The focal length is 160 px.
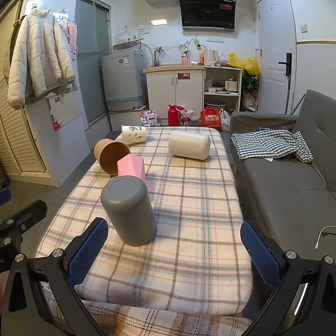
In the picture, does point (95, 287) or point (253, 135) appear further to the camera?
point (253, 135)

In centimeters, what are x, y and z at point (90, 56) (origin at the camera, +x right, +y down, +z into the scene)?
(-96.0, -135.8, 141.1)

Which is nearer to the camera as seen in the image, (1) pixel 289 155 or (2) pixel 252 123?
(1) pixel 289 155

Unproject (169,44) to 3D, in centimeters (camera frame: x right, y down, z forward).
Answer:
(-0.3, -176.4, 177.4)

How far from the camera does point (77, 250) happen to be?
0.216 ft

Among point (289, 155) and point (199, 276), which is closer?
point (199, 276)

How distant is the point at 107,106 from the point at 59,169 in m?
1.221

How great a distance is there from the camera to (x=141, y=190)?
0.208 metres

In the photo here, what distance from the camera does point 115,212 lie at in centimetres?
19.4

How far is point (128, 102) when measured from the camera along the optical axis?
1.905 meters

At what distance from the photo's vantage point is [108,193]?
0.205m

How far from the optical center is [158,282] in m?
0.183

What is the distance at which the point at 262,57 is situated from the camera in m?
1.432

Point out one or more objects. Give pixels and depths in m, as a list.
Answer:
- grey sofa (304, 186): 0.560 m
- red bag (211, 117): 1.788 m
- red thermos (172, 112): 1.662 m
- checked cloth (270, 145): 0.805 m

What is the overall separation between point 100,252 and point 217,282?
0.192 meters

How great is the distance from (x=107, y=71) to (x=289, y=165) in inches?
83.57

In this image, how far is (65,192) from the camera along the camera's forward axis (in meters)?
1.128

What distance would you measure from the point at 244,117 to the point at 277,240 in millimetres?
866
